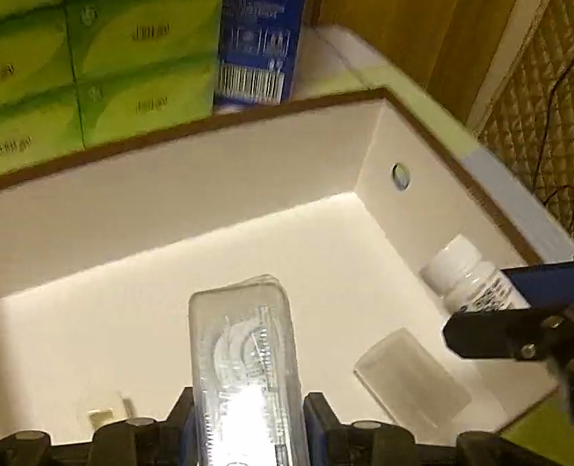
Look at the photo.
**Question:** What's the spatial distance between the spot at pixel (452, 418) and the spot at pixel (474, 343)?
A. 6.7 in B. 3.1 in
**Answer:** A

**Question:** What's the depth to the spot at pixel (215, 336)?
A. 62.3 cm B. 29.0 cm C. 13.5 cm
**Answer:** C

